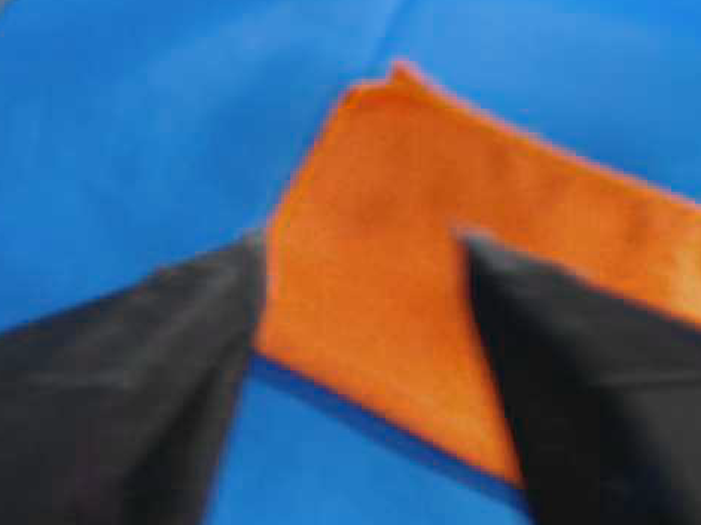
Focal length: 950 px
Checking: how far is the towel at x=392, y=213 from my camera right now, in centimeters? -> 36.7 centimeters.
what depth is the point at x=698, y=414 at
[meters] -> 0.078 meters.
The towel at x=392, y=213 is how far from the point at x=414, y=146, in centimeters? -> 3.6 centimeters.
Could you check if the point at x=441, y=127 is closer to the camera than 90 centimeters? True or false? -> True.
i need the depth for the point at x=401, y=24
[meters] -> 0.428 meters.
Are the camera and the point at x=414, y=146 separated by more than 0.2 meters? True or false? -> True.
